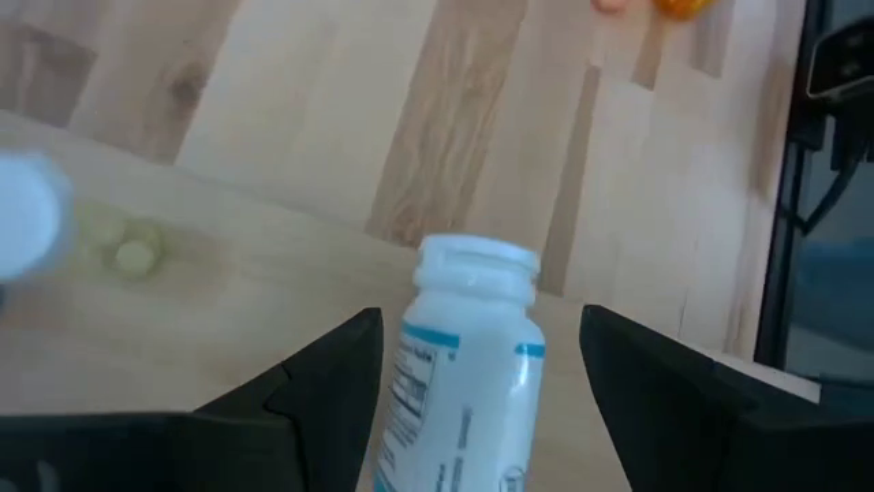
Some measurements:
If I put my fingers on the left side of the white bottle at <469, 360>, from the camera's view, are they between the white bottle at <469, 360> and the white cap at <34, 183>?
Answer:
Yes
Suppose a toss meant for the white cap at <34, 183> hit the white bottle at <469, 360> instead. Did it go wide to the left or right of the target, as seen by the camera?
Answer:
Right
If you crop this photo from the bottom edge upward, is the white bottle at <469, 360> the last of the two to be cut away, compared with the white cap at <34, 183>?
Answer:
No
